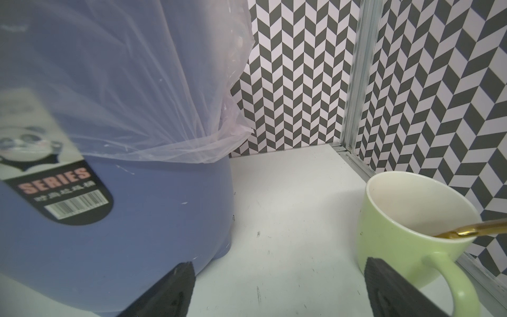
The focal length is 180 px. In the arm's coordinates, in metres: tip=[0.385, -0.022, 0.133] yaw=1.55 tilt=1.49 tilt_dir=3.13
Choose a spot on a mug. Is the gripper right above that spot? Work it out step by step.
Mug: pixel (398, 242)
Going straight down, the gripper lands: below the image
Offset right in the image ≈ 0.103 m
Offset up in the image ≈ 0.041 m
Image right, in the arm's axes = (cos(yaw), sin(yaw)) = (cos(1.55), sin(1.55)) = (0.021, 1.000)
Image up, in the arm's axes = (-sin(yaw), cos(yaw)) = (-1.000, 0.021)
Move = offset right × image right + offset up × image up = 0.103 × (0.021, 1.000) + 0.041 × (-1.000, 0.021) = (-0.039, 0.104) m
Goal = tip + move = (0.385, -0.022) + (-0.039, 0.104) = (0.346, 0.082) m
Length of the move = √((-0.039)² + 0.104²) = 0.111 m
Lined up (within 0.02 m)? 0.111 ≥ 0.02, so no
